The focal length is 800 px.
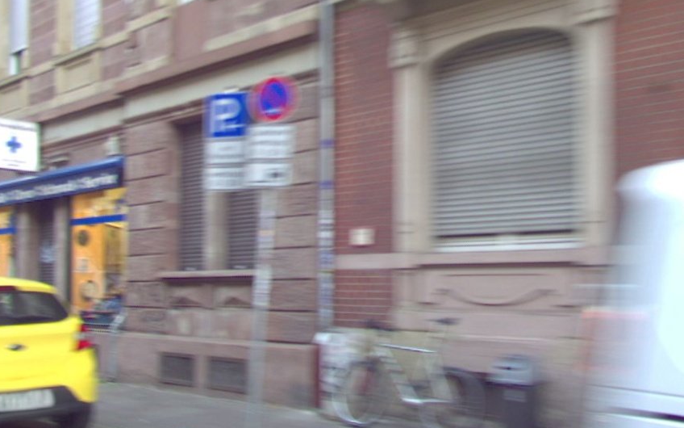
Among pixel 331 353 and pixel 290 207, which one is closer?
pixel 331 353

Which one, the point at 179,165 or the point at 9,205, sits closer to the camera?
the point at 179,165

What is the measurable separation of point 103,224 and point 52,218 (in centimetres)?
207

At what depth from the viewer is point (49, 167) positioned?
13.7 metres

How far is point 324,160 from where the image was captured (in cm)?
894

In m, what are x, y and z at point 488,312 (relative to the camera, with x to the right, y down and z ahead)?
(1.35, 0.88, 7.29)

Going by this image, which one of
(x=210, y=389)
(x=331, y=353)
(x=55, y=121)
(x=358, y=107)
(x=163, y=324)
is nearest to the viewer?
(x=331, y=353)

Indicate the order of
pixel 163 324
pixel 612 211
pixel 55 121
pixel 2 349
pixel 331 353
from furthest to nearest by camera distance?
pixel 55 121 > pixel 163 324 > pixel 331 353 > pixel 2 349 > pixel 612 211

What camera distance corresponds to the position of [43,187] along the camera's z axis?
1352 cm

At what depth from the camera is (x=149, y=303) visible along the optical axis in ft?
36.3

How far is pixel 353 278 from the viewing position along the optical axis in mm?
8576

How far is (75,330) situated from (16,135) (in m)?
7.12

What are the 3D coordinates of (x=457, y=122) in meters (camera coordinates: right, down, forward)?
(1.16, -0.87, 7.99)

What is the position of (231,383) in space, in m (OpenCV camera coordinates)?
(-1.32, 1.99, 9.72)

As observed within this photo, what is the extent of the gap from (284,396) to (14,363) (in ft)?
9.41

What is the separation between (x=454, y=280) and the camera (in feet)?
25.0

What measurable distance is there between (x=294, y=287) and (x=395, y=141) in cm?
202

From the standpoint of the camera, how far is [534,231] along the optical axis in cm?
736

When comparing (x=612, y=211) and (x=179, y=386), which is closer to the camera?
(x=612, y=211)

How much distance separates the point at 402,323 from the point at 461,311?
734 mm

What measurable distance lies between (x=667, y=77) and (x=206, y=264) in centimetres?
606

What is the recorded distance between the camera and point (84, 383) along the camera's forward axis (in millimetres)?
7465

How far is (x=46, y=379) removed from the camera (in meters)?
7.27
